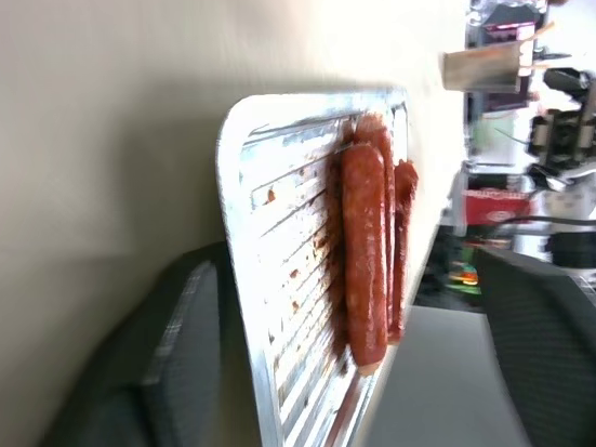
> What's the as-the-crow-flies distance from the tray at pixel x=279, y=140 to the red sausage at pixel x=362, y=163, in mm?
43 mm
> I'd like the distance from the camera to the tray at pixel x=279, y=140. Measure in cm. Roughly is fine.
12 cm
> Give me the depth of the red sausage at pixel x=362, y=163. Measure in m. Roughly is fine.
0.15 m
